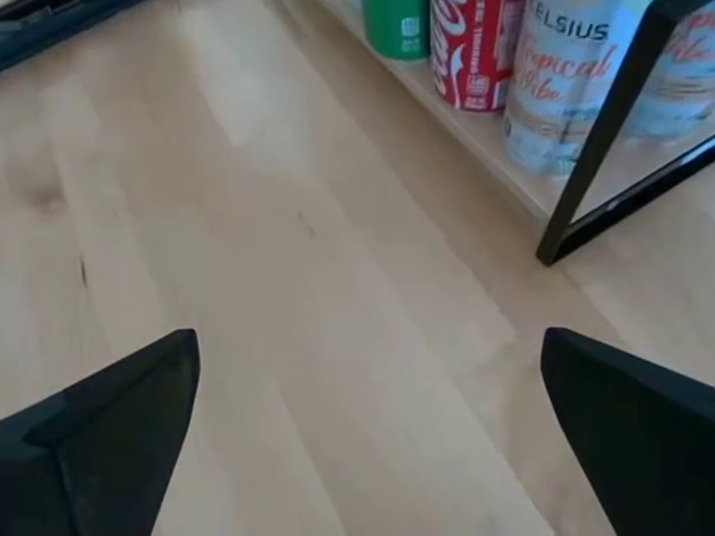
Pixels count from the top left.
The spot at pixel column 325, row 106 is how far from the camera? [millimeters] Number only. 393
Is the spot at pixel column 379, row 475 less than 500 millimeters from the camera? Yep.
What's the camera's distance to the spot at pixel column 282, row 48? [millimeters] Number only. 432
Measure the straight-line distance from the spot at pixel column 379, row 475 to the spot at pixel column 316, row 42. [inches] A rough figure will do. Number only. 14
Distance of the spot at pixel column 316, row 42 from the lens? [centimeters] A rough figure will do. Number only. 43
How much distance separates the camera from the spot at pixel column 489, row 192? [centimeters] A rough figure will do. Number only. 34
